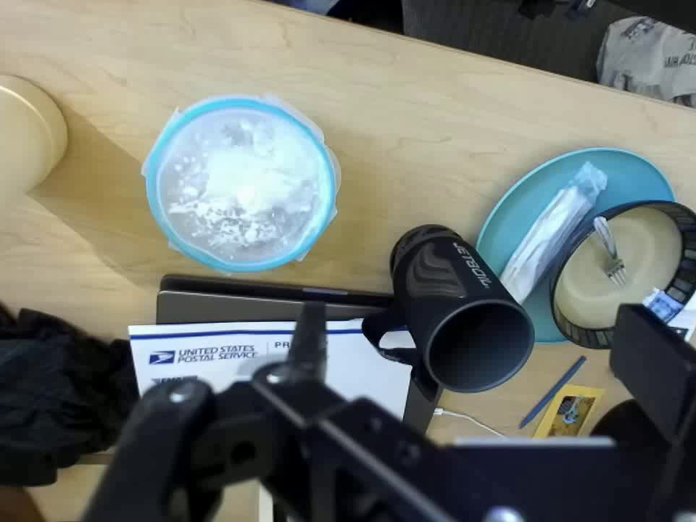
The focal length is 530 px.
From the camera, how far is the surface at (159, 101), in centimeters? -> 49.4 centimeters
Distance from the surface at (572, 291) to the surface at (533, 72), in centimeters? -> 28.7 centimeters
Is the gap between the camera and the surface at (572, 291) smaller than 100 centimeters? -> yes
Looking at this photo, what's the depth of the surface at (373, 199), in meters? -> 0.572 meters
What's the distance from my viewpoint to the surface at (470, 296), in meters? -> 0.465 meters
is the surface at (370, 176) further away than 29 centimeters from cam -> yes
